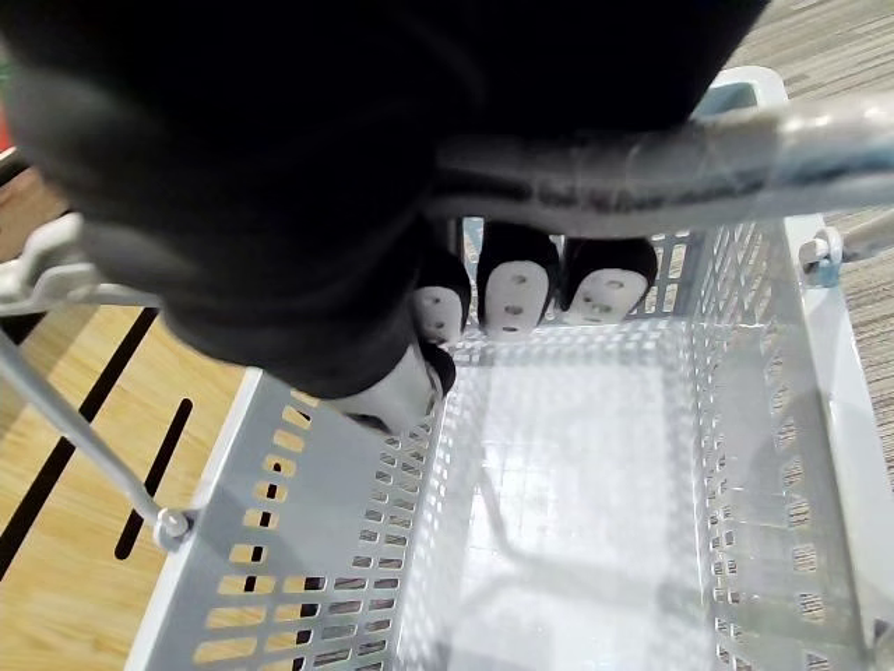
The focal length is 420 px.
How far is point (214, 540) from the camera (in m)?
0.202
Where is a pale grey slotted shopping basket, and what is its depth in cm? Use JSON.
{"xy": [632, 495], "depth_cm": 30.9}
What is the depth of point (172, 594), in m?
0.185
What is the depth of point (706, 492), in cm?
28.9
